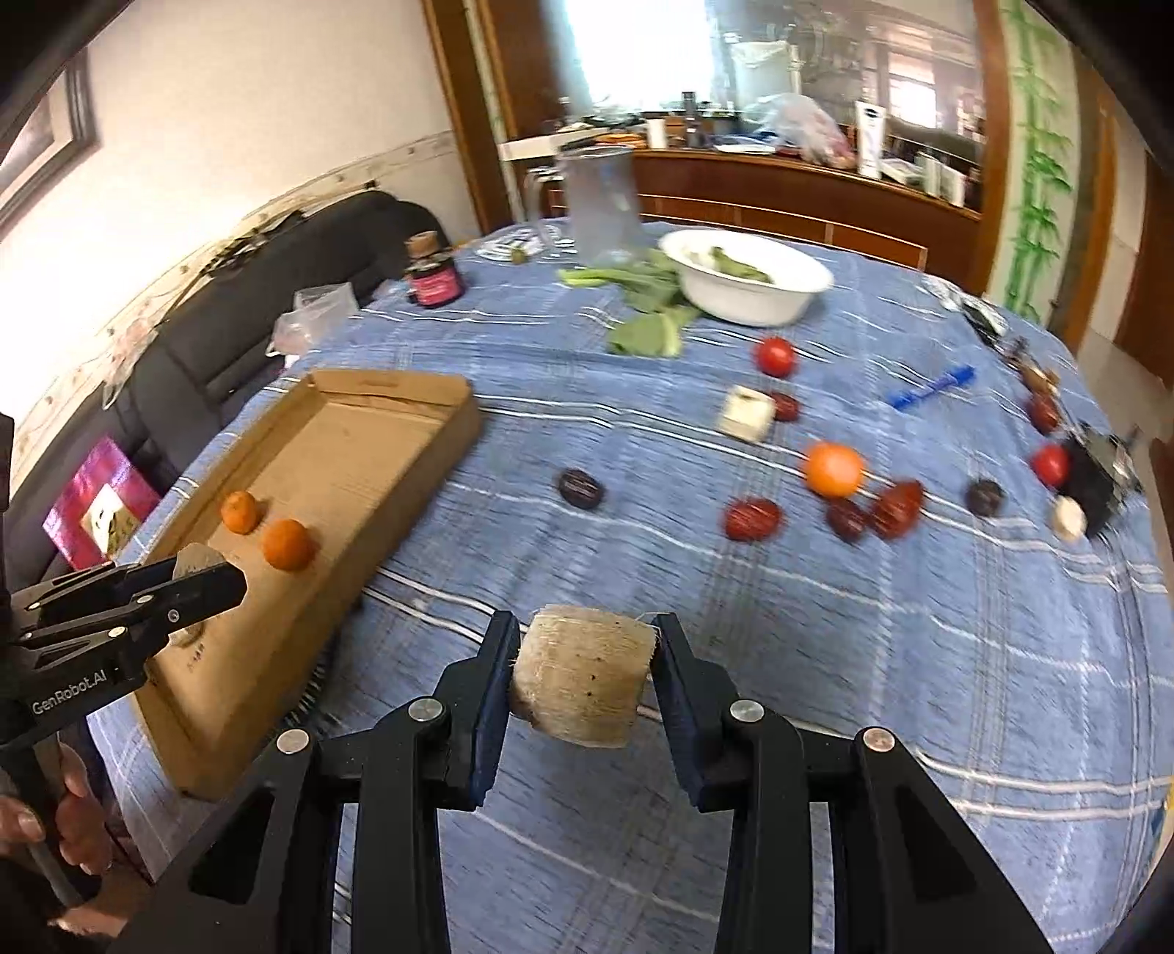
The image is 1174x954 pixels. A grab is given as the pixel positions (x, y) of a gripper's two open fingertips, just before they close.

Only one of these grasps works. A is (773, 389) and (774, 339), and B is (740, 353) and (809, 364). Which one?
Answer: B

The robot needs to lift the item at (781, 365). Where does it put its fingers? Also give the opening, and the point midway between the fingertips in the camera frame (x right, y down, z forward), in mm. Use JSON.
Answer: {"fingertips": [[738, 359], [809, 365]], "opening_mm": 55, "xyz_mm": [143, -106, 299]}

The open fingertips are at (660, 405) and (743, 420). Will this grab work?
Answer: No

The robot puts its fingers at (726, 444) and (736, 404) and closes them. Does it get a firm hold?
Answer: Yes

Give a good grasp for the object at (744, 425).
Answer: [[693, 426], [789, 419]]

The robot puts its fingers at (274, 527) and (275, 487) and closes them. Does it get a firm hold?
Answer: No

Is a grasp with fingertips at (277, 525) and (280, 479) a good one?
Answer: No

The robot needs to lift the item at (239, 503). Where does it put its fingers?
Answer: [[226, 533], [271, 509]]

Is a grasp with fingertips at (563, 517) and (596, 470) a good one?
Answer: Yes

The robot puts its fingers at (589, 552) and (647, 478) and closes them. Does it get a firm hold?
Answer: No

